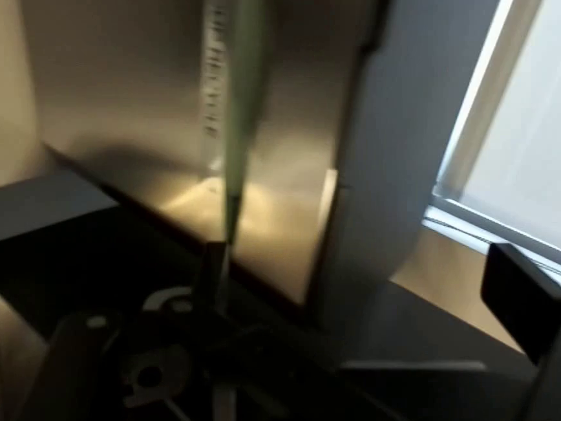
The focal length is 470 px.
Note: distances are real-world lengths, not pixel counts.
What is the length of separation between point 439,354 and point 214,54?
227 mm

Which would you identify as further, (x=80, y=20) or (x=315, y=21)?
(x=80, y=20)

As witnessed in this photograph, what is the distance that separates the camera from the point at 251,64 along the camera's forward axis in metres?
0.175

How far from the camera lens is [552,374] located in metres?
0.087

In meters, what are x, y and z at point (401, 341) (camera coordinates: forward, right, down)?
(0.304, 0.077, 0.083)

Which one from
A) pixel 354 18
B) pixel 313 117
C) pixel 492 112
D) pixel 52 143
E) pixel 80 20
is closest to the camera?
pixel 354 18

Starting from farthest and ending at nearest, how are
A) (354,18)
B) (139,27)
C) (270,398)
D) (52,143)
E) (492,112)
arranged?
1. (492,112)
2. (52,143)
3. (139,27)
4. (354,18)
5. (270,398)

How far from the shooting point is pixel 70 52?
0.244 metres

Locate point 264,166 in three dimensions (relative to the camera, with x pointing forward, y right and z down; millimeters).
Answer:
(192, -7, -18)

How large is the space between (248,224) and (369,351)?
0.421ft

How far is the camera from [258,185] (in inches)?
7.83

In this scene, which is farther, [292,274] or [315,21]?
[292,274]

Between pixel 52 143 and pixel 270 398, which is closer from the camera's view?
pixel 270 398

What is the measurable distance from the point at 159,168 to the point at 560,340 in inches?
7.46

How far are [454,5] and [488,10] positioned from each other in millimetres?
40

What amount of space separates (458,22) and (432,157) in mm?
68

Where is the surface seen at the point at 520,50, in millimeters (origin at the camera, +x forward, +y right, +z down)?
(698, 347, -231)

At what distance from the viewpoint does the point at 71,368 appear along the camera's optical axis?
90 millimetres

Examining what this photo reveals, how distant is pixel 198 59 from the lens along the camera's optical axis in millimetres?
191

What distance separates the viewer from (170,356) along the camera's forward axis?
4.48 inches

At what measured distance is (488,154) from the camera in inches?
30.29

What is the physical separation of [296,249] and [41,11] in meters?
0.187

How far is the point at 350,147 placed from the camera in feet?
0.546
